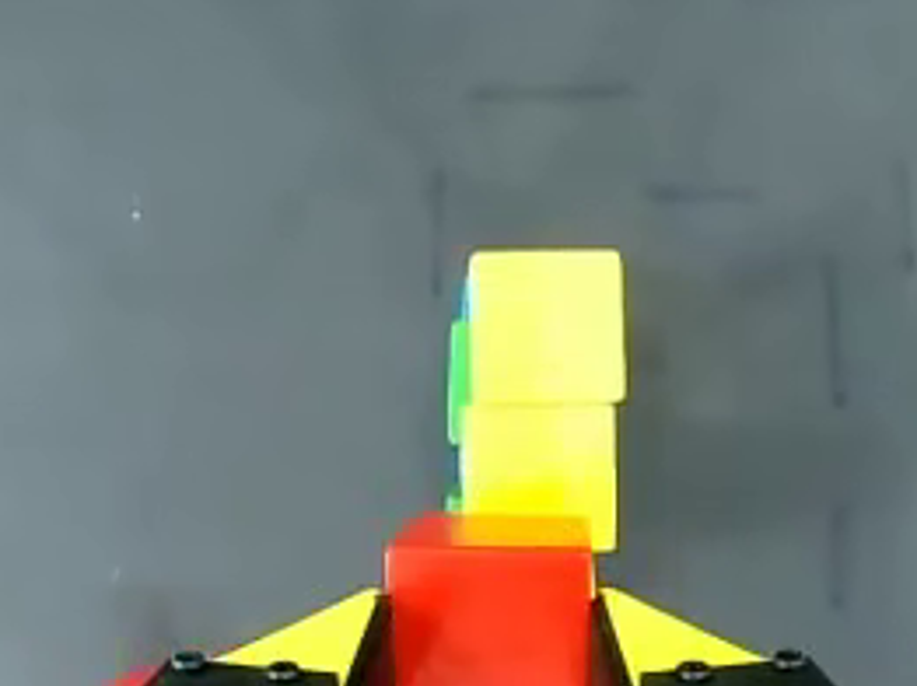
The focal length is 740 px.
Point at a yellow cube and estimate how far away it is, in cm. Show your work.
Pixel: (544, 306)
Opposite edges: (470, 327), (621, 327)
Span in pixels = 621 - 470 = 151 px
Actual span ~ 2.9 cm
Distance from the camera = focal length * actual span / span in pixels = 740 * 2.9 / 151 = 14.2 cm
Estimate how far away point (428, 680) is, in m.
0.104
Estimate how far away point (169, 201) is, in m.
0.239
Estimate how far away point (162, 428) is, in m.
0.233
